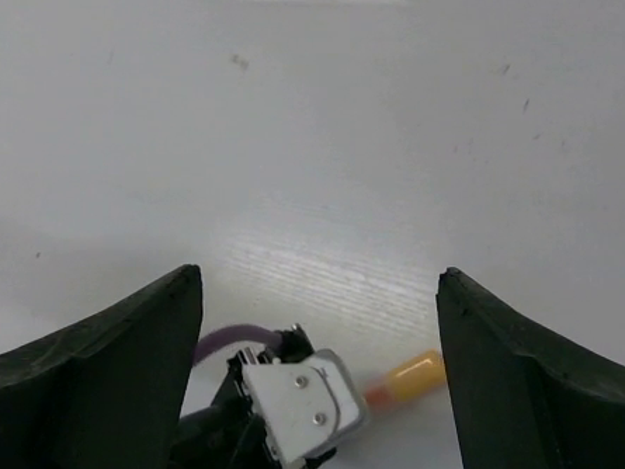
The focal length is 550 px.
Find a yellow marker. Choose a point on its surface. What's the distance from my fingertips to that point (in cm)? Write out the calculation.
Where the fingertips would meet: at (317, 277), depth ≈ 14.9 cm
Yellow marker: at (419, 375), depth ≈ 40.6 cm
Ahead = object depth − fingertip depth = 40.6 − 14.9 = 25.7 cm
Right of the fingertips ≈ 6.4 cm
Down from the fingertips ≈ 10.5 cm
Distance = √(ahead² + right² + down²) = √(25.7² + 6.4² + 10.5²) = 28.5 cm
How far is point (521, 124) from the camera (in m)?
0.44
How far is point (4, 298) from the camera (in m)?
0.59
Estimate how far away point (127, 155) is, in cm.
57.9
